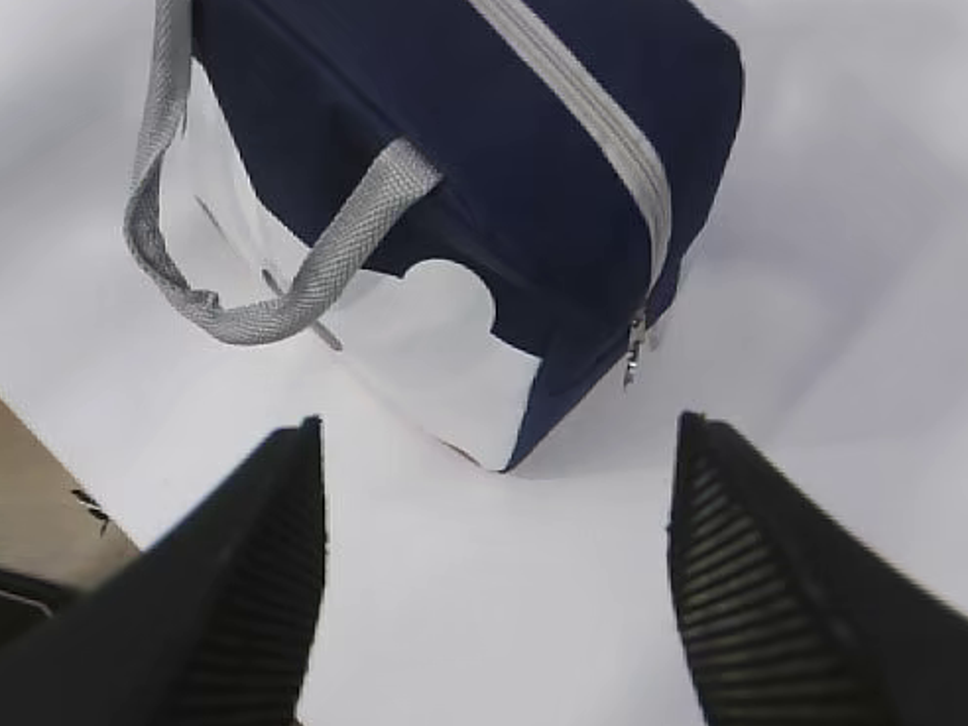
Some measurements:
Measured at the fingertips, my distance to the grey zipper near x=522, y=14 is two hundred thirty-one millimetres.
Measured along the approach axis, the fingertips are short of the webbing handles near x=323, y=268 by one hundred ninety-eight millimetres.
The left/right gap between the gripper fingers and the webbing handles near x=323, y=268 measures fifty-four millimetres left.
